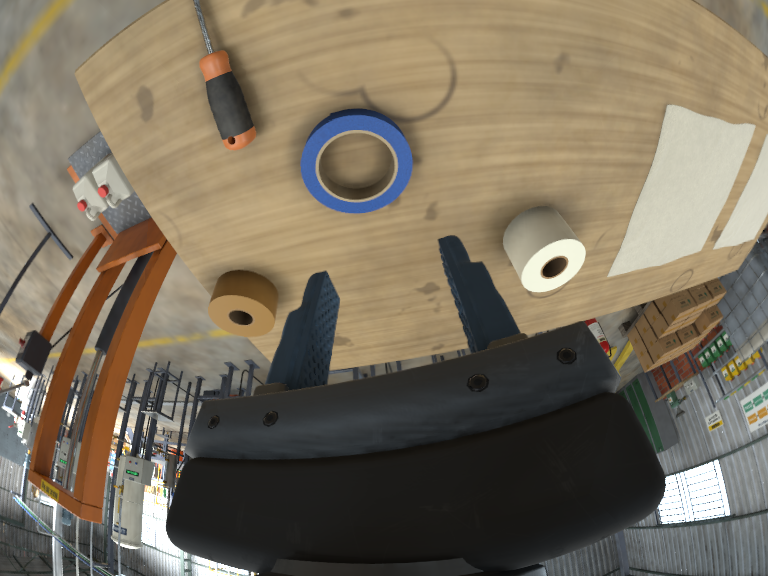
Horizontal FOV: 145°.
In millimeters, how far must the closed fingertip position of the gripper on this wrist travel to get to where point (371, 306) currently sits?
344

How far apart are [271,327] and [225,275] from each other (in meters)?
0.104

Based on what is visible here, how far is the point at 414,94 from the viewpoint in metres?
0.253

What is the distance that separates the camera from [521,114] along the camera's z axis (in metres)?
0.269

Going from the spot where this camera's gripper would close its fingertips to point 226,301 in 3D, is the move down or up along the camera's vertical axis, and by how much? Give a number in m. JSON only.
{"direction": "down", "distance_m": 0.028}

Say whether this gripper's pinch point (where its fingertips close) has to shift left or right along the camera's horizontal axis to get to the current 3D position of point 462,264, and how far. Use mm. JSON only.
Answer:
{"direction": "right", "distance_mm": 30}

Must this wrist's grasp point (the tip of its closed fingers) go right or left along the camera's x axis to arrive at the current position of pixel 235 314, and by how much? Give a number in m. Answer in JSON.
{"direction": "left", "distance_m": 0.228}

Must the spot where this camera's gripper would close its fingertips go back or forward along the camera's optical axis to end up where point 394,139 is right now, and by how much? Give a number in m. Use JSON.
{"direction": "forward", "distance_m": 0.111}

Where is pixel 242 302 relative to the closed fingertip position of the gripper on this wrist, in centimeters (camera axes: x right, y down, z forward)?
(-19.5, 2.9, 23.1)

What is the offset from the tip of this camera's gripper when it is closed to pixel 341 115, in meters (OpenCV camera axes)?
(-0.040, -0.149, 0.092)

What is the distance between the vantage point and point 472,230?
0.392m

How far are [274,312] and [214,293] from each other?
0.306ft

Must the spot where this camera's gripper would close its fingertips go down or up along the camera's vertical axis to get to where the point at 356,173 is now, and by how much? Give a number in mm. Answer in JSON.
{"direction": "up", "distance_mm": 116}

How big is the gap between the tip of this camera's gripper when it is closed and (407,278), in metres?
0.300

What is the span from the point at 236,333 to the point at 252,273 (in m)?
0.108

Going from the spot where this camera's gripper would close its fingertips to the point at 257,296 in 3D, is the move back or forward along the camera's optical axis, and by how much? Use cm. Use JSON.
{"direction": "forward", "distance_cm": 23.7}

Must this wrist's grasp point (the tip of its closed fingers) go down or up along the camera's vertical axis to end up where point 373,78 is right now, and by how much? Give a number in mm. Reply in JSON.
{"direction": "up", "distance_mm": 187}

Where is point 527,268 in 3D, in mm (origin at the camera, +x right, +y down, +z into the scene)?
(181, -25, 354)

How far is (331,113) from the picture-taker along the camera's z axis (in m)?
0.258

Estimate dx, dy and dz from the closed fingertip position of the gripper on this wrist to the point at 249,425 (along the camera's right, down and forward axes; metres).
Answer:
(-0.036, 0.044, -0.087)
